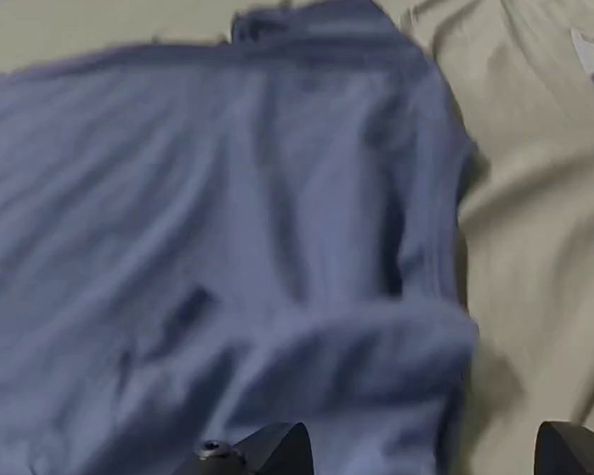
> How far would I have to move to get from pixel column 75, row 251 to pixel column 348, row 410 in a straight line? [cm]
22.0 centimetres
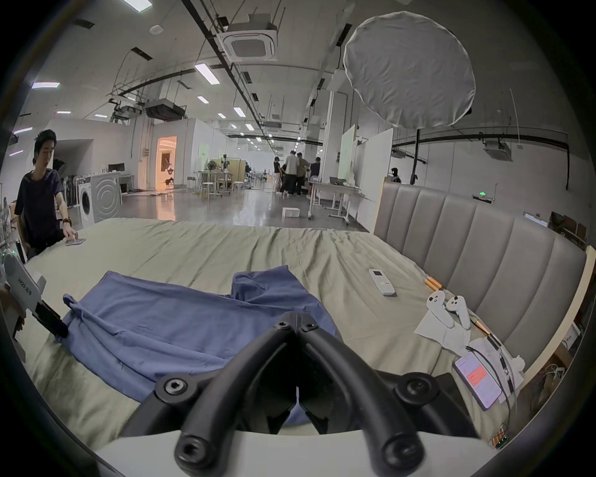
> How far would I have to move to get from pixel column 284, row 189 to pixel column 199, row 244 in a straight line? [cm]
601.7 centimetres
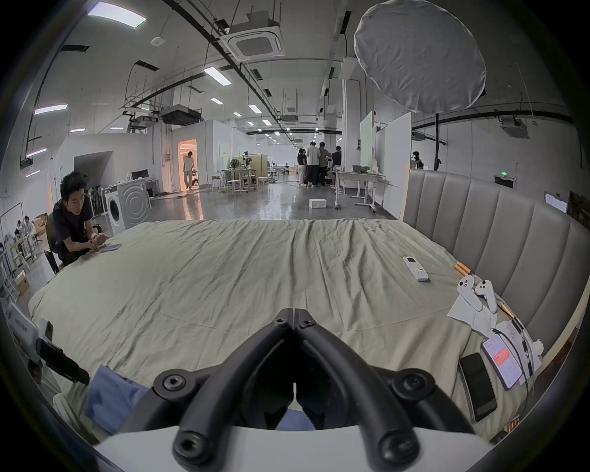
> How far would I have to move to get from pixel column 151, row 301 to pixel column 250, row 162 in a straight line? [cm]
710.0 centimetres
